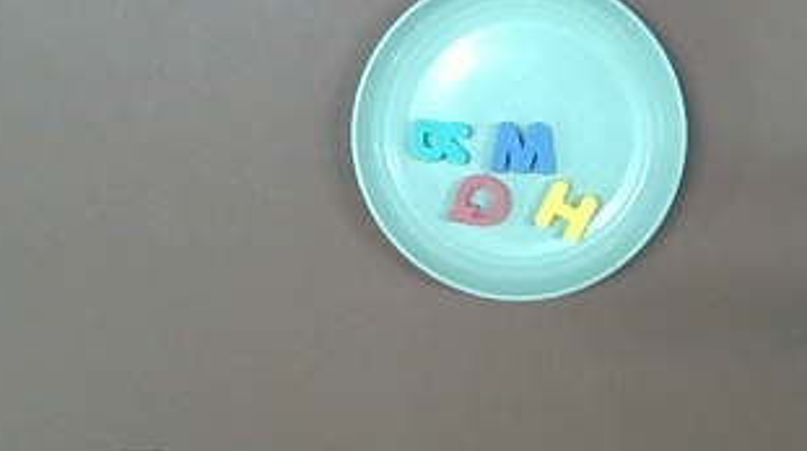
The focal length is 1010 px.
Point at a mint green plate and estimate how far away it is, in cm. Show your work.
Location: (530, 50)
Edges: (402, 17), (637, 252)
Span in pixels = √((637 − 402)² + (252 − 17)²) = 332 px
Real span ≈ 19.9 cm
Distance from the camera = focal length × real span / span in pixels = 1010 × 19.9 / 332 = 60.5 cm
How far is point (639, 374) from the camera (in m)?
0.64
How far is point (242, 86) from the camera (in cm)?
62.3
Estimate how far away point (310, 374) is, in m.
0.64
